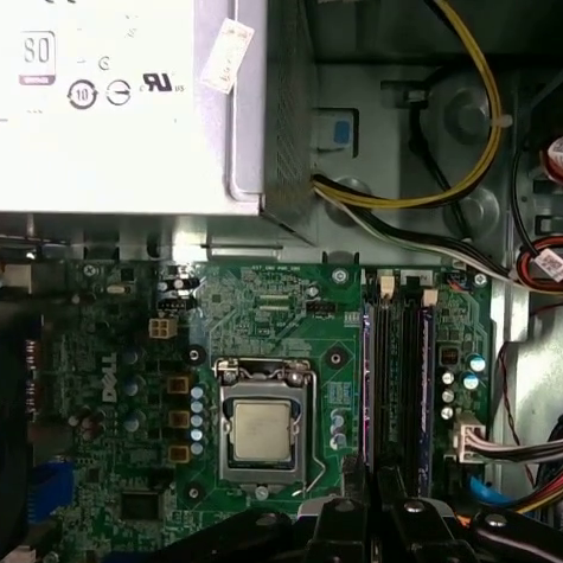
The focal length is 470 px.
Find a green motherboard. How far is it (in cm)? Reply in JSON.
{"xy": [180, 370], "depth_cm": 24.9}
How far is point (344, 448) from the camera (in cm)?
24.8
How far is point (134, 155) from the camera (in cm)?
10.4
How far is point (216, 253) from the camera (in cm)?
25.0
